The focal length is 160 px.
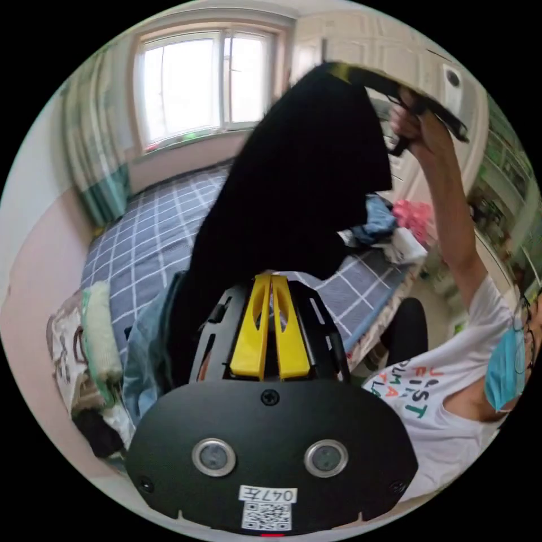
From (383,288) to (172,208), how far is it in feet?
5.03

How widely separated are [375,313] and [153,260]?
3.820ft

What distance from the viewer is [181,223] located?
3.041ft

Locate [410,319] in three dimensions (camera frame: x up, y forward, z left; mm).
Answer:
(-197, 537, -609)

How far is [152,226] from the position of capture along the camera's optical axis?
0.93m

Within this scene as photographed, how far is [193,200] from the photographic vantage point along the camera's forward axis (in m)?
1.10

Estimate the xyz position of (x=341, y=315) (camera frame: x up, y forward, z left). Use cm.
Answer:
(-16.8, 60.8, -27.8)

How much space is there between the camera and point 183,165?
4.450 ft

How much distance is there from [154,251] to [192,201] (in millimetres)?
547

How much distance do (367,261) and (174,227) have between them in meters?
1.20

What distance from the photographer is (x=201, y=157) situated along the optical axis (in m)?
1.42

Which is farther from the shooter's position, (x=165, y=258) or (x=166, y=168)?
(x=166, y=168)

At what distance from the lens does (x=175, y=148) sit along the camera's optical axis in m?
1.17

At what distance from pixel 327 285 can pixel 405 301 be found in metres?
0.40

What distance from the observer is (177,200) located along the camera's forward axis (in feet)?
3.67

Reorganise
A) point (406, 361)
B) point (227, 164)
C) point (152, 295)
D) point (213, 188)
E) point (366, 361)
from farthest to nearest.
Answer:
point (227, 164)
point (213, 188)
point (366, 361)
point (152, 295)
point (406, 361)

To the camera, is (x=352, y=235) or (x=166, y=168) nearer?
(x=352, y=235)

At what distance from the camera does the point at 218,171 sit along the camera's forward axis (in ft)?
4.83

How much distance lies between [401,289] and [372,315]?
0.957 ft

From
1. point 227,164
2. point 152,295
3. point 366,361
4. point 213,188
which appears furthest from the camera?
point 227,164

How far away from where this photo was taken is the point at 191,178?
4.619 feet

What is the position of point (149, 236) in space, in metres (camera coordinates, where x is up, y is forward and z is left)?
(0.261, 0.861, 0.838)

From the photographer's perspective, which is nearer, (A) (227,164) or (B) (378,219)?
(B) (378,219)
